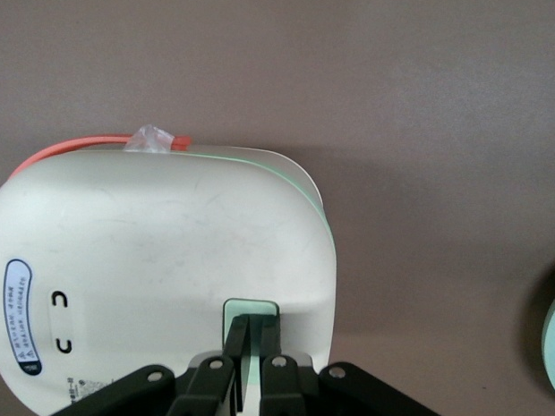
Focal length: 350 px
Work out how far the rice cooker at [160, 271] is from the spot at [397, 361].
roughly 29.7 centimetres
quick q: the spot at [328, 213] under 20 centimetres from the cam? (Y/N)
N
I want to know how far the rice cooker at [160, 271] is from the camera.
roughly 15.7 centimetres
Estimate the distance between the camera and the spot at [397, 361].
roughly 35.6 centimetres
